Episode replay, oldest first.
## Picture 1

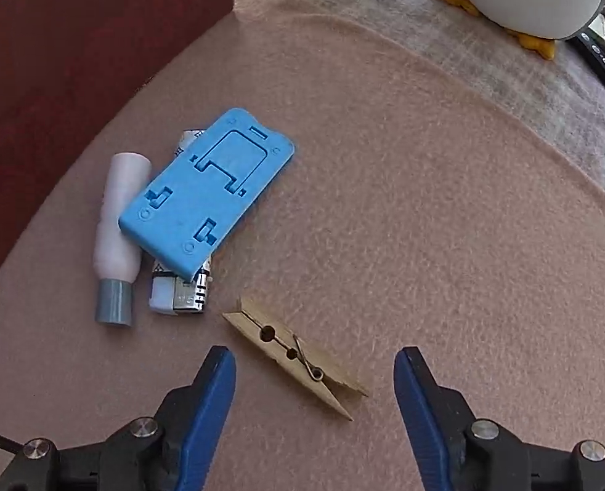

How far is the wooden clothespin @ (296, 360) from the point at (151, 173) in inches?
About 4.2 in

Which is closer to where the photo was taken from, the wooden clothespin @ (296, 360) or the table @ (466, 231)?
The wooden clothespin

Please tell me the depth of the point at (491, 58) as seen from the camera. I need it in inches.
About 8.0 in

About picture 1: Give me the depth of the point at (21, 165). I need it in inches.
About 5.3 in

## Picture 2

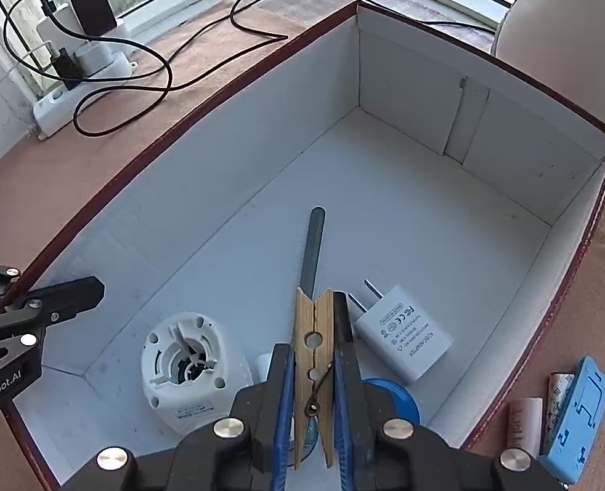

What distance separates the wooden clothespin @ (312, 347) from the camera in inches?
About 4.9 in

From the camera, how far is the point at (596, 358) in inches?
About 7.5 in

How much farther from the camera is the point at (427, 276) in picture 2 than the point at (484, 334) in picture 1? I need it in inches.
3.5 in

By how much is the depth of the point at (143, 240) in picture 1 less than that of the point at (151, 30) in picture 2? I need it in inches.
10.9 in

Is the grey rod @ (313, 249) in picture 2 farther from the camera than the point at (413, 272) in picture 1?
Yes

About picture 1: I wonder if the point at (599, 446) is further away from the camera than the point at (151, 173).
No

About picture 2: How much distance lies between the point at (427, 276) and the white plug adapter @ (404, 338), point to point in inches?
About 2.2 in

